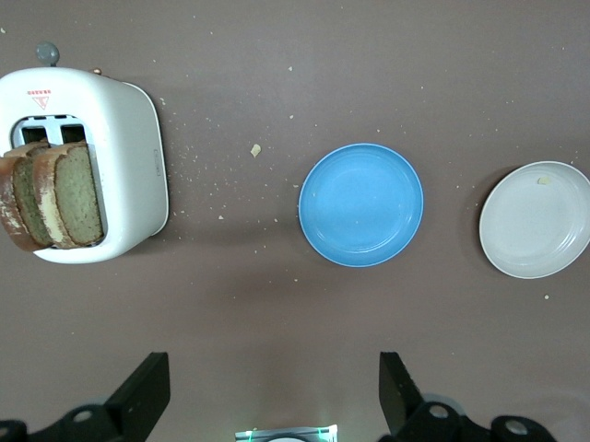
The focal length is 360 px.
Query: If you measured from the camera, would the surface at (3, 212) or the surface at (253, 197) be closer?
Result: the surface at (3, 212)
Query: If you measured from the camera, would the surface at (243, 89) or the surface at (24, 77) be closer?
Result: the surface at (24, 77)
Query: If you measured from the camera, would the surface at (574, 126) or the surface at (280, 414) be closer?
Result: the surface at (574, 126)
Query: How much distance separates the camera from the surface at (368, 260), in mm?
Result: 597 millimetres
